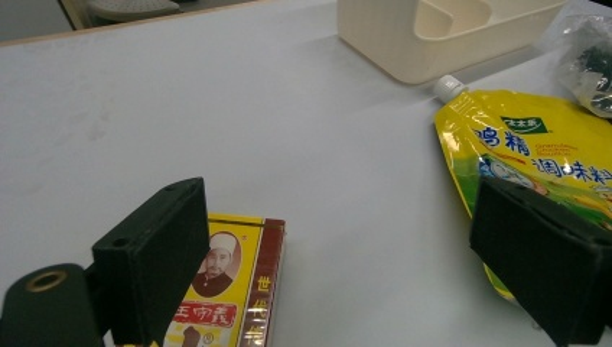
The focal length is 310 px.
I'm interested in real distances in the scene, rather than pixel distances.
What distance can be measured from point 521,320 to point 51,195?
280 millimetres

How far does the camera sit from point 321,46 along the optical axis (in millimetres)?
340

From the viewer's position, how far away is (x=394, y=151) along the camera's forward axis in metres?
0.236

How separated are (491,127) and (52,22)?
140.6 cm

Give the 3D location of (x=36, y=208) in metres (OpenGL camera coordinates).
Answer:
(-0.165, -0.021, -0.190)

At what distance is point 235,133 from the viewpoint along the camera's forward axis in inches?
9.55

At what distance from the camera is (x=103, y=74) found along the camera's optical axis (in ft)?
0.951

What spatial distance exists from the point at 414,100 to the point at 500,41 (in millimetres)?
115

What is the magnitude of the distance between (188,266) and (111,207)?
145 millimetres

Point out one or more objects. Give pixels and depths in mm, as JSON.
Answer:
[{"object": "box", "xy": [231, 288], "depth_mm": 139}]

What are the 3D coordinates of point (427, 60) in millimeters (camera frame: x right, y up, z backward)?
(104, 97, -267)

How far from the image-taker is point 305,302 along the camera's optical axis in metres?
0.159

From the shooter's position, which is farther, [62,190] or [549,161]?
[549,161]

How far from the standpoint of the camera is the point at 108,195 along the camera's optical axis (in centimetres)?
19.9

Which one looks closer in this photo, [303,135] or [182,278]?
[182,278]

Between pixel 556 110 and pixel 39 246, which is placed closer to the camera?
pixel 39 246

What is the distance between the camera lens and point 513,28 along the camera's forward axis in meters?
0.298

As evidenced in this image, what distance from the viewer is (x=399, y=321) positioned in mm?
155
